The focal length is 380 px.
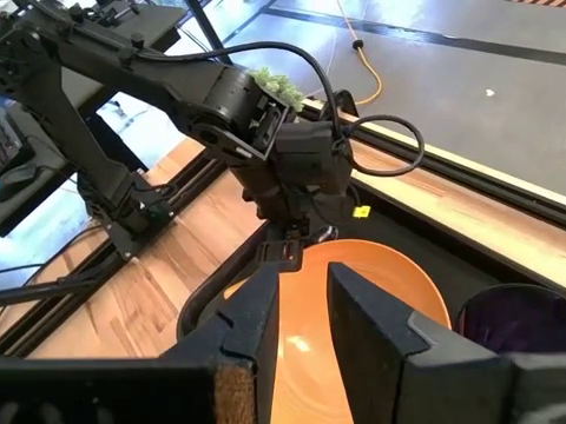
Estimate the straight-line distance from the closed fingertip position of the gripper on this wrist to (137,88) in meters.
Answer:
0.319

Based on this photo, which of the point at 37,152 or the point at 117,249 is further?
the point at 37,152

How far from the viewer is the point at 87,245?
30.22 inches

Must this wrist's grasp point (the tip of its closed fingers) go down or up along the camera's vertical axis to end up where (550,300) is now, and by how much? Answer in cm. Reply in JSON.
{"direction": "down", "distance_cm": 4.5}

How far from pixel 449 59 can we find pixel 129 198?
1.899 metres

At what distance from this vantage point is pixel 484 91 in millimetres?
1767

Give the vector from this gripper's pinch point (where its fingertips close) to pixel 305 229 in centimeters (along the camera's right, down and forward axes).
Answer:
(2.1, 0.3, 37.0)

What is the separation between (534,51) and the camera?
180.0 centimetres

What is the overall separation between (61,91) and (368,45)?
2.220m

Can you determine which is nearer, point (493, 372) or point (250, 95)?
point (493, 372)

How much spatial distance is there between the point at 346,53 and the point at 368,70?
0.890ft

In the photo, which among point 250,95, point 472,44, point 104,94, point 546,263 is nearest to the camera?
point 250,95

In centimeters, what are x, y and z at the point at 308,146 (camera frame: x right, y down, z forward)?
(2.4, -6.2, 36.4)

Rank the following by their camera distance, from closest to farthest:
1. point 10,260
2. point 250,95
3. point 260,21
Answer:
point 250,95, point 10,260, point 260,21

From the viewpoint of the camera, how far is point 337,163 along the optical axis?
1.228 ft

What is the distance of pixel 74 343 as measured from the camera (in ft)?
2.069

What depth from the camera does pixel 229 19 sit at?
336.9 centimetres

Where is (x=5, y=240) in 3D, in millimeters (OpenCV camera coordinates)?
(-1893, 197, 2515)

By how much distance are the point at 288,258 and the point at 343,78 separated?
2.013 metres

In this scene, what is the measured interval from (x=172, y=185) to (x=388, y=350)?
0.731 metres

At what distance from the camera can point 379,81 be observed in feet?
6.849

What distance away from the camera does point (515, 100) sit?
5.479 ft

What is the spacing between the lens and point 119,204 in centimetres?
63.3

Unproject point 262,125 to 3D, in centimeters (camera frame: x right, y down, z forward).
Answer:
(-2.1, -8.5, 37.7)

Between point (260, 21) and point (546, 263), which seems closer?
point (546, 263)

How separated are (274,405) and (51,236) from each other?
7.829 ft

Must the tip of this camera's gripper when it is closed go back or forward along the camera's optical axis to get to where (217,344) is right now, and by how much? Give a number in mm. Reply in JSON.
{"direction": "back", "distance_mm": 49}
